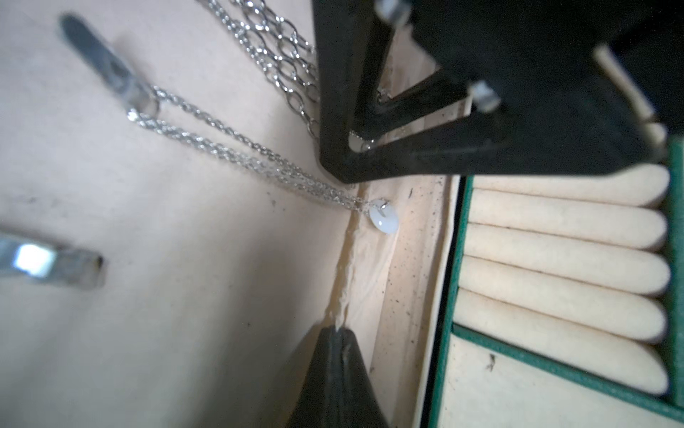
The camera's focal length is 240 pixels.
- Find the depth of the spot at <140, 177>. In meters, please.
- 0.061 meters
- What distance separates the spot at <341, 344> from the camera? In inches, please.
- 3.3 inches
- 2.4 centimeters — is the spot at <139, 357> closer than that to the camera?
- No
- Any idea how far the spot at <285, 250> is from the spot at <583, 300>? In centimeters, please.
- 13.3 centimeters
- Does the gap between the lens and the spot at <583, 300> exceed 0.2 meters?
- No
